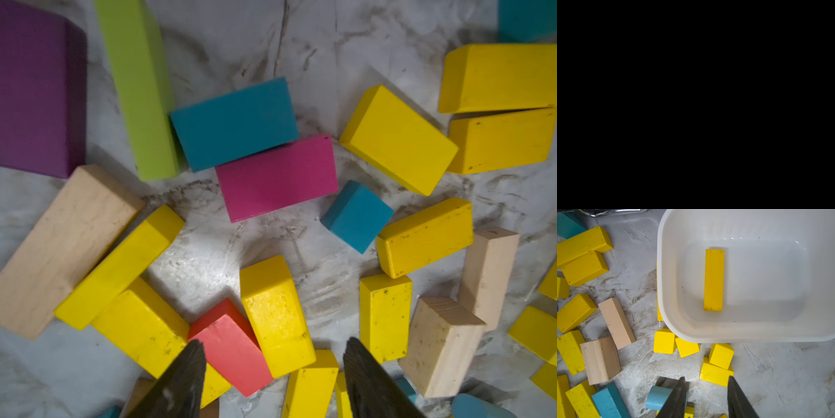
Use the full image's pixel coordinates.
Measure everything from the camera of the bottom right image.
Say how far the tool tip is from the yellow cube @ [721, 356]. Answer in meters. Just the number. 0.085
